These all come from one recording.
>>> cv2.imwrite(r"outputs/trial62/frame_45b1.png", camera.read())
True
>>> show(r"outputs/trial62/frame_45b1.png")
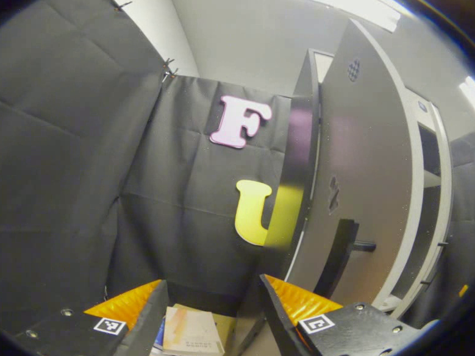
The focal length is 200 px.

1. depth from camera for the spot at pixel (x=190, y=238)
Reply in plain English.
I'd say 79.1 cm.
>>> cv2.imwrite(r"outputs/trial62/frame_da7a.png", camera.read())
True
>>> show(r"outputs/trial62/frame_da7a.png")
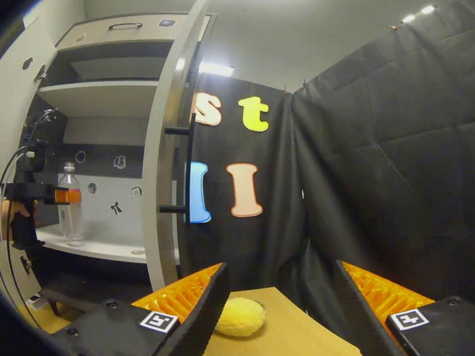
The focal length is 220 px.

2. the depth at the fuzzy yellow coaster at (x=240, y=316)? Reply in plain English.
Somewhere near 54.0 cm.
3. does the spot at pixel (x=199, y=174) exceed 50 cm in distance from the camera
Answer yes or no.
Yes.
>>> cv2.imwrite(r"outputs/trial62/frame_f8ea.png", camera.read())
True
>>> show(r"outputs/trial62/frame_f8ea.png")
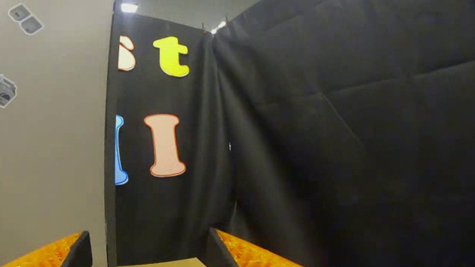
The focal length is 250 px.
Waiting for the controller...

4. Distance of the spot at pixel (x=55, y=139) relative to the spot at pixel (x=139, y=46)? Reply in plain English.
About 94.2 cm apart.
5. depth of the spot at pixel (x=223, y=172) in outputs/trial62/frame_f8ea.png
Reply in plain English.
Approximately 116.8 cm.
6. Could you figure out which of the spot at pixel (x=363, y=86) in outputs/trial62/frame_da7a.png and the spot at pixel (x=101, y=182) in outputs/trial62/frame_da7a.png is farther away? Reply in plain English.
The spot at pixel (x=363, y=86) in outputs/trial62/frame_da7a.png is the more distant one.
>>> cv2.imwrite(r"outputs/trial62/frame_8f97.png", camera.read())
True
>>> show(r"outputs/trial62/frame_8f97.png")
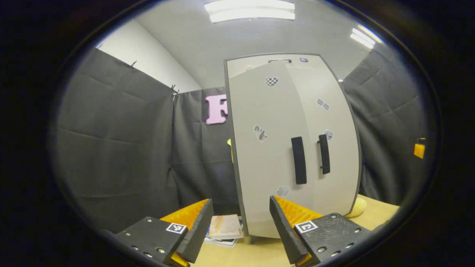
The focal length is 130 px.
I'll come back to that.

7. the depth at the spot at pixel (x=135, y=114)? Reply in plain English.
I'd say 62.1 cm.
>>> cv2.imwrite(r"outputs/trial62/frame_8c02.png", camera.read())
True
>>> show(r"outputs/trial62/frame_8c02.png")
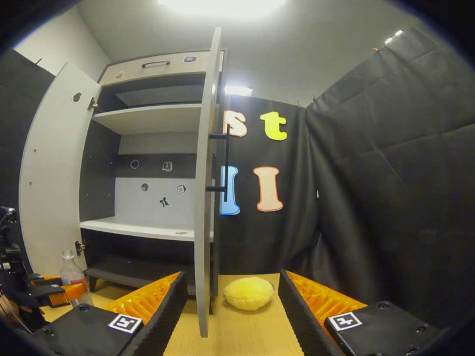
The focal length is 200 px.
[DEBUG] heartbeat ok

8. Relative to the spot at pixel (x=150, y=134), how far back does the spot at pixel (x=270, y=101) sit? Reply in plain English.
58.2 cm, approximately.
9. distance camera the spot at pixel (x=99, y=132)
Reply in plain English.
The spot at pixel (x=99, y=132) sits about 61.7 cm away.
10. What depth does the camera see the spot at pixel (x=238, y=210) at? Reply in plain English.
Its depth is about 105.8 cm.
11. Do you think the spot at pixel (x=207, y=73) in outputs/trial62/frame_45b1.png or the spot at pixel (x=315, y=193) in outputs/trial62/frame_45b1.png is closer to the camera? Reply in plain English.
It's the spot at pixel (x=315, y=193) in outputs/trial62/frame_45b1.png.
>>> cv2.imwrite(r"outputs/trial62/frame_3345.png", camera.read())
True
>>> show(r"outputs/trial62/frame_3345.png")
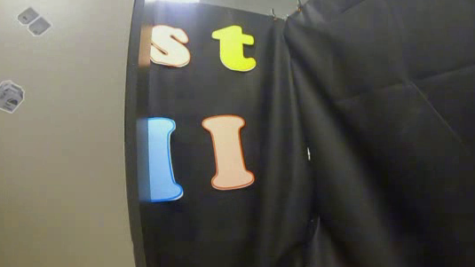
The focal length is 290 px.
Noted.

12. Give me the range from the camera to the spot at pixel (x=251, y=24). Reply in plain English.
Its depth is about 129.6 cm.
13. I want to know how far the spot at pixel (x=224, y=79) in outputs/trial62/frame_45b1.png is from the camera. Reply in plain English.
Around 251.5 cm.
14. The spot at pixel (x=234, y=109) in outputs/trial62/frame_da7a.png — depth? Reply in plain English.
Around 121.7 cm.
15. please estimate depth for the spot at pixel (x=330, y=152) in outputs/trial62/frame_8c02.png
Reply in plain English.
108.3 cm.
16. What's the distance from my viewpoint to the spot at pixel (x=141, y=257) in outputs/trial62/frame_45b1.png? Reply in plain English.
The depth is 74.8 cm.
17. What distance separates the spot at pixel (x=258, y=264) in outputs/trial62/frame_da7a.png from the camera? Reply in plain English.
108.7 cm or so.
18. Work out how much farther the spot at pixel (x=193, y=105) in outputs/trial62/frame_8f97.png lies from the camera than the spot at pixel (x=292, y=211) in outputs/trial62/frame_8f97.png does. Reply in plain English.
I'd say 85.8 cm.
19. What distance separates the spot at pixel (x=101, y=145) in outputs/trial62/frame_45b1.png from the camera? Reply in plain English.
62.3 cm from the camera.
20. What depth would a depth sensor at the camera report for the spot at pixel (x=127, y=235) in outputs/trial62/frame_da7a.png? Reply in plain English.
Its depth is about 67.5 cm.
